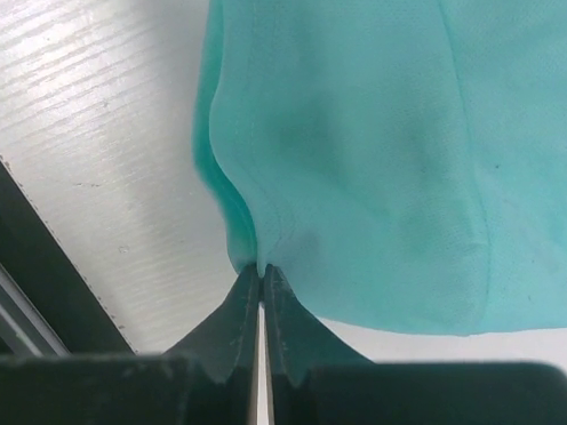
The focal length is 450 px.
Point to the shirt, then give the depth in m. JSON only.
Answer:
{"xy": [378, 115], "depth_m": 0.170}

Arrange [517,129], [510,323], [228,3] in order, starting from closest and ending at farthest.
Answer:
[228,3], [517,129], [510,323]

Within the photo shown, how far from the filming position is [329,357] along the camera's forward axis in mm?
77

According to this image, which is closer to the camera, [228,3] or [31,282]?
[228,3]

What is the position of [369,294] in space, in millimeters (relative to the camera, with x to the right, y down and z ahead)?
(39, 37, 203)

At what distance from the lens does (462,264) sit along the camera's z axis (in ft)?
0.660

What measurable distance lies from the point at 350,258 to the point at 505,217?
7.1cm

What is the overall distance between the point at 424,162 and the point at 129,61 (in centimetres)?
11.9

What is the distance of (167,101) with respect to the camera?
6.58 inches

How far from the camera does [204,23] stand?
0.515 feet

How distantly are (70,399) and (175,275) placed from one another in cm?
17.3

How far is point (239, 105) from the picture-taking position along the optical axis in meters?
0.162

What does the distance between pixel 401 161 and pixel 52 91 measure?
5.35 inches

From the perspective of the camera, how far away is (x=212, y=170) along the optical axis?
0.572 feet

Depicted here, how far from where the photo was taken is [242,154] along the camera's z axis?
0.168 meters

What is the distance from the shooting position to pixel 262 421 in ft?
0.319

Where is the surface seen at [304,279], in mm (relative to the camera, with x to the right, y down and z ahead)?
(9, 28, 191)

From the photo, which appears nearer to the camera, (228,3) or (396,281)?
(228,3)
